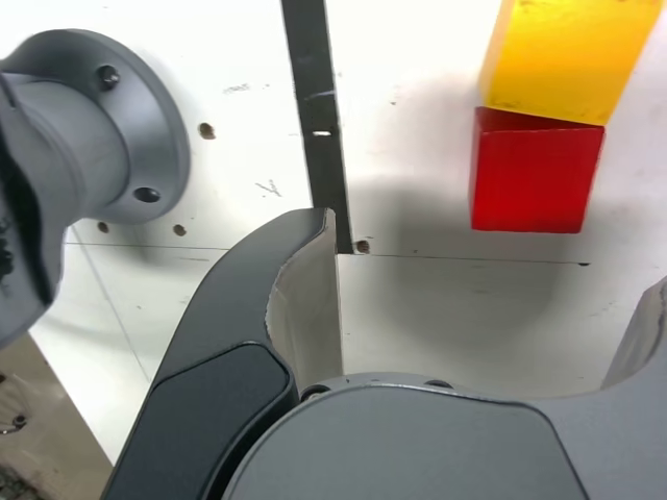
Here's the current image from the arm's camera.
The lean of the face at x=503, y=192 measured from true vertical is 87°.
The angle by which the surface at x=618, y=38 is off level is 1°.
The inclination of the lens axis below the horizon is 56°.
